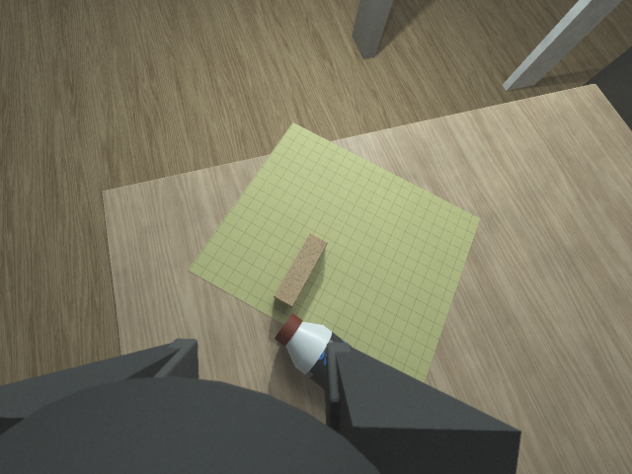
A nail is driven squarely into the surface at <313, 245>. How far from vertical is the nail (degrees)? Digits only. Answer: 0
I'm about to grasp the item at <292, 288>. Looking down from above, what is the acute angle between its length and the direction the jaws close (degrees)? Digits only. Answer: 63
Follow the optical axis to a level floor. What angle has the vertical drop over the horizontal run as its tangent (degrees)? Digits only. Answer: 72
